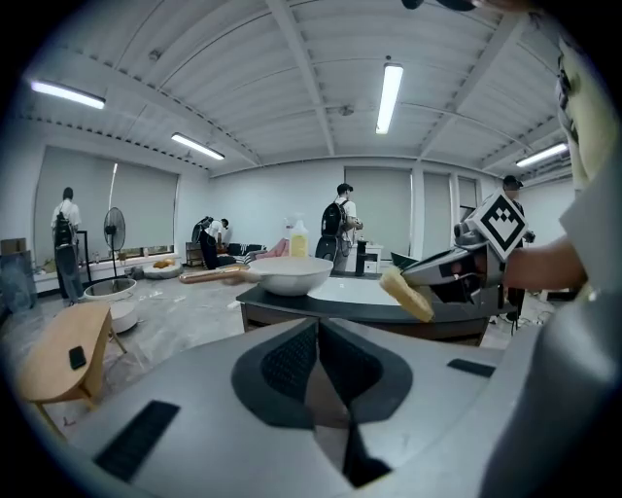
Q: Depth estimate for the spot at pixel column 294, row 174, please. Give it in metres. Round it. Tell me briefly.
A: 3.4 m.
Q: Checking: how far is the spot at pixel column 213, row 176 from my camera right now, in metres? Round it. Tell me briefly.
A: 3.9 m, roughly.
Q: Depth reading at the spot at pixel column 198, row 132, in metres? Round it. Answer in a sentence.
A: The spot at pixel column 198, row 132 sits about 2.0 m away.
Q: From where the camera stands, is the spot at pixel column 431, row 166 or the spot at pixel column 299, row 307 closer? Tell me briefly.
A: Should be the spot at pixel column 299, row 307.
